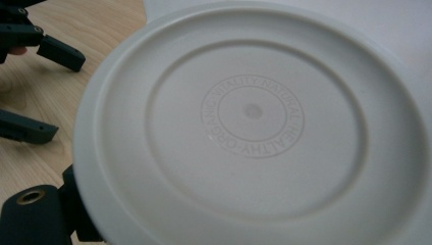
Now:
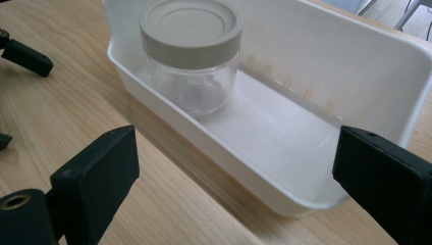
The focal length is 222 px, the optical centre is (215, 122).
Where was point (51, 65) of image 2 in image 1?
[83, 59]
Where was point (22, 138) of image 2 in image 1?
[66, 130]
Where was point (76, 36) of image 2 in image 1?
[102, 32]
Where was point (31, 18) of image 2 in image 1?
[56, 20]
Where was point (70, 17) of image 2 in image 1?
[93, 15]
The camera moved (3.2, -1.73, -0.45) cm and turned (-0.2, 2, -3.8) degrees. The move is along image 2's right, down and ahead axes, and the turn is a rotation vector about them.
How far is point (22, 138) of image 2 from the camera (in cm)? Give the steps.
Match in image 1: (66, 130)
Lens distortion: small
Without the rotation = (66, 130) rotated by (0.2, -2, 3.8) degrees = (54, 119)
Parallax in x = 54 − 22 = 32 px
Pixels from centre = 54 − 215 = -161 px
Depth = (focal length × move right − pixels from centre × move ahead) ÷ parallax = (222 × 3.2 − (-161) × (-0.45)) ÷ 32 = (710.4 − 72.45) ÷ 32 = 637.95 ÷ 32 = 19.9 cm
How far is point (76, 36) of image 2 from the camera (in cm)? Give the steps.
Match in image 1: (102, 32)
Lens distortion: small
Without the rotation = (102, 32) rotated by (0.2, -2, 3.8) degrees = (98, 22)
Parallax in x = 98 − 76 = 22 px
Pixels from centre = 98 − 215 = -117 px
Depth = (focal length × move right − pixels from centre × move ahead) ÷ parallax = (222 × 3.2 − (-117) × (-0.45)) ÷ 22 = (710.4 − 52.65) ÷ 22 = 657.75 ÷ 22 = 29.9 cm
